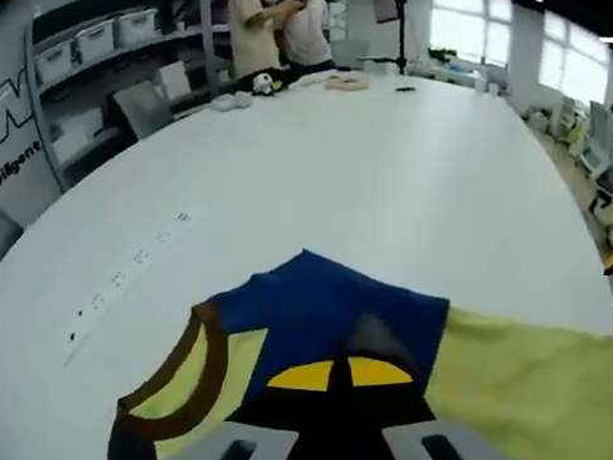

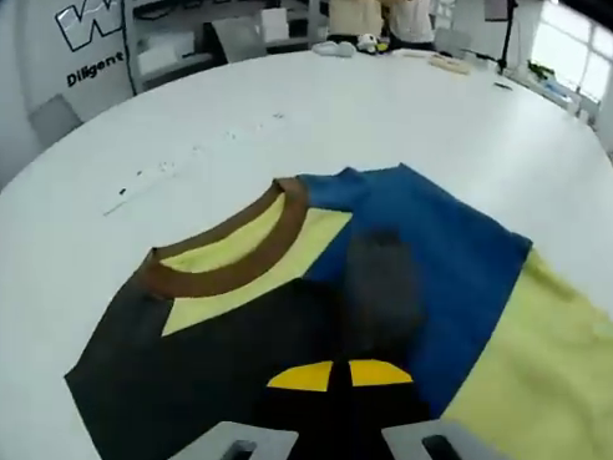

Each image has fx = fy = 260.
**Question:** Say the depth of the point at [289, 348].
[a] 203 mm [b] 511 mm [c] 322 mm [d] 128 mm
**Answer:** d

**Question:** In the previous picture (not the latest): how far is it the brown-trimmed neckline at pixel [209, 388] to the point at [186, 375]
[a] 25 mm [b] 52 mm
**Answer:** a

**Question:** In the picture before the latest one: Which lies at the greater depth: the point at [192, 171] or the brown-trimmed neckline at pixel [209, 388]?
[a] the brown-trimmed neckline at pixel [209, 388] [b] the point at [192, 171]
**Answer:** b

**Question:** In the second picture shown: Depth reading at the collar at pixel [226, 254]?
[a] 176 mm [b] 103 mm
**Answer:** a

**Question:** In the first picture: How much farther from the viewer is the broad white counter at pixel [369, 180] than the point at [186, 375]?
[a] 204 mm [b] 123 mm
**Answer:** a

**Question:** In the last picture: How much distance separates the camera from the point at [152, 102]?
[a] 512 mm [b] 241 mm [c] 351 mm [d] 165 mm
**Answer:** a

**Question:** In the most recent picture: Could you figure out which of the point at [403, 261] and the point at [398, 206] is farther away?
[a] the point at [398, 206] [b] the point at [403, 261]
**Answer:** a

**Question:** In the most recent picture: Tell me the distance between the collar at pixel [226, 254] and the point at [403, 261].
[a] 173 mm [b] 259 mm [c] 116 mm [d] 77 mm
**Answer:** c

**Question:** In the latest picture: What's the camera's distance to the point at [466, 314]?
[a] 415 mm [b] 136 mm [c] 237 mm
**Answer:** b

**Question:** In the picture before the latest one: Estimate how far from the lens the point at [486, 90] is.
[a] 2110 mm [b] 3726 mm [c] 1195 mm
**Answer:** c

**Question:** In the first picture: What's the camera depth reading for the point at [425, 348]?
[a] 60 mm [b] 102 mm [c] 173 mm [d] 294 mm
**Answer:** c

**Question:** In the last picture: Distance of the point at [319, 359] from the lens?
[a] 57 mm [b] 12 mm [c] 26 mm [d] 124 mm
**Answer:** d

